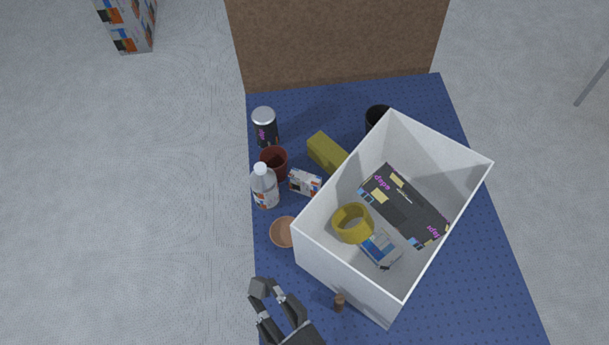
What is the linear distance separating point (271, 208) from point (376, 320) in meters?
0.378

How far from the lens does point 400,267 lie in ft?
3.267

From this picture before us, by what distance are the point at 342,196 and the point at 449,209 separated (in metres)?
0.287

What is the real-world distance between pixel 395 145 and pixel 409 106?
252 millimetres

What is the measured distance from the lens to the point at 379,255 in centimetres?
98.4

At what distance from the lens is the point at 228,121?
2208 millimetres

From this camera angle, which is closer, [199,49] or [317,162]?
[317,162]

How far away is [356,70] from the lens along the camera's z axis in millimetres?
1409

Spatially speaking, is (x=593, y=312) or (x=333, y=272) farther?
(x=593, y=312)

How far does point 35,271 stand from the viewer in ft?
5.923

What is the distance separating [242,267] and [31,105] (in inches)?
62.47

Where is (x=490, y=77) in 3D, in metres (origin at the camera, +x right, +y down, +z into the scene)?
(1.036, -0.529, 2.304)

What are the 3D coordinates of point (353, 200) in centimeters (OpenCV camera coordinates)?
(13.0, 7.3, 109.8)

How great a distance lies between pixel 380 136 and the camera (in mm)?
1027

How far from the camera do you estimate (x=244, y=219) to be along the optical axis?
6.228ft

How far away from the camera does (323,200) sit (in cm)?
91.4

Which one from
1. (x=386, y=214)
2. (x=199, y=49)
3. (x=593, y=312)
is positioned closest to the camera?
(x=386, y=214)

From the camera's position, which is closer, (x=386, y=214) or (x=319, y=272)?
(x=386, y=214)

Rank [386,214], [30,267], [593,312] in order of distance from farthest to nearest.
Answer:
[30,267], [593,312], [386,214]

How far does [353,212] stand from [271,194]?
211mm

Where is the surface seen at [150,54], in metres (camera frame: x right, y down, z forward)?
(-0.933, -0.711, 2.508)

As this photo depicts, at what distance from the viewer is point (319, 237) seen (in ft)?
3.429

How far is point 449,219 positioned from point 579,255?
1.073m
